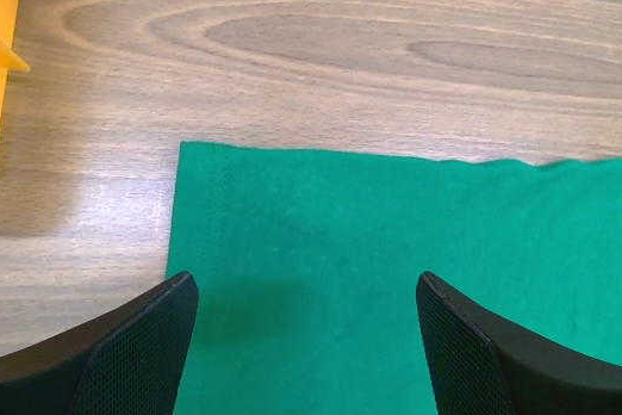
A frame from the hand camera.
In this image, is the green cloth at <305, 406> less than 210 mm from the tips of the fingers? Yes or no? Yes.
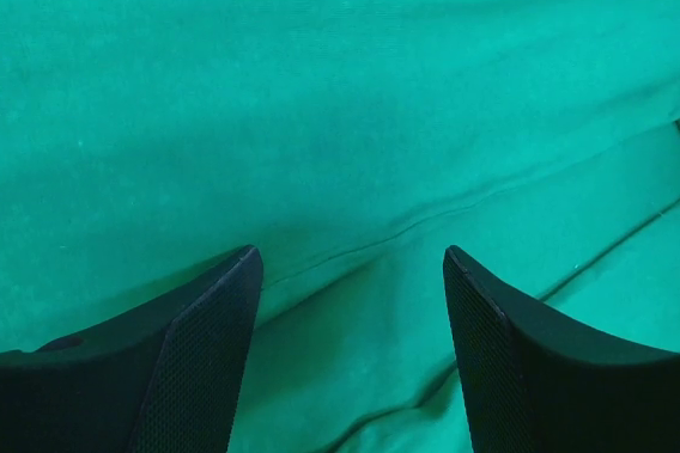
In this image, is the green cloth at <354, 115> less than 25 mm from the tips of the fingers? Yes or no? No.
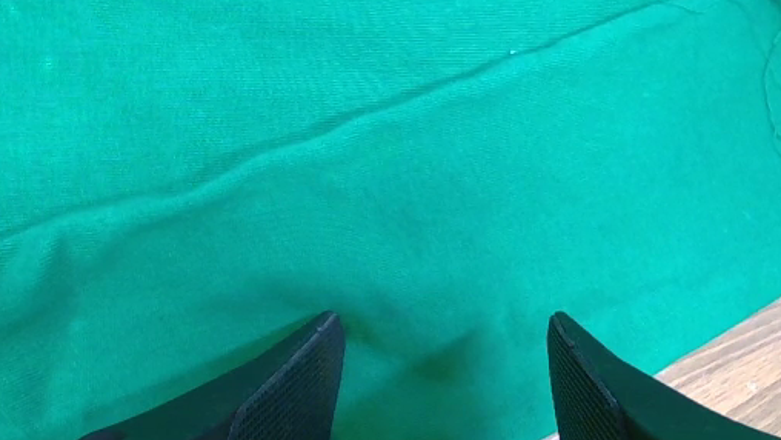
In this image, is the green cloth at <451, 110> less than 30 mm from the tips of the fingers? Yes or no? No.
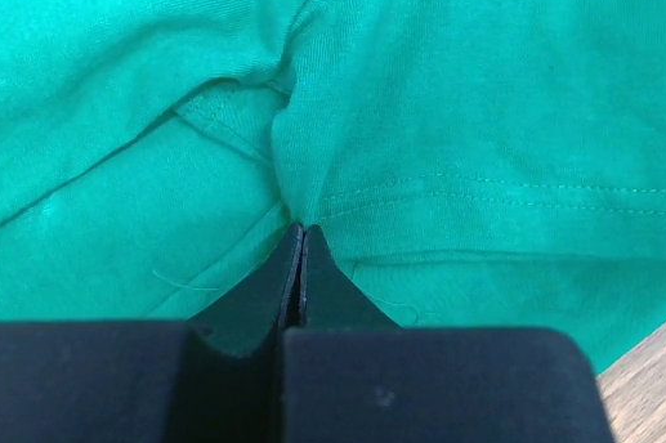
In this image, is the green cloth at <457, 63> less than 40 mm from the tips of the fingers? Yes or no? No.
